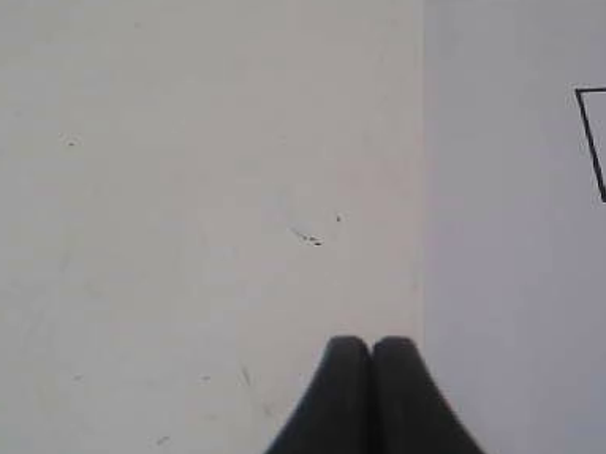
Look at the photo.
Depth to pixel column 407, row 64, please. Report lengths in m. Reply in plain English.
It's roughly 0.417 meters from the lens.
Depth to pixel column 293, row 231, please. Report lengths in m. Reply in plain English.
It's roughly 0.337 meters from the lens.
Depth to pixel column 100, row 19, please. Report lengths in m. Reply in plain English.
It's roughly 0.497 meters from the lens.
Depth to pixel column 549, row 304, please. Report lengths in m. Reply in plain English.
It's roughly 0.290 meters from the lens.
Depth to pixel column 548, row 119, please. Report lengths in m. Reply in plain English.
It's roughly 0.367 meters from the lens.
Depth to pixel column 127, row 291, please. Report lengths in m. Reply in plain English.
It's roughly 0.326 meters from the lens.
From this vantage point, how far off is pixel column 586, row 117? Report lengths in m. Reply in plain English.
That's 0.363 meters.
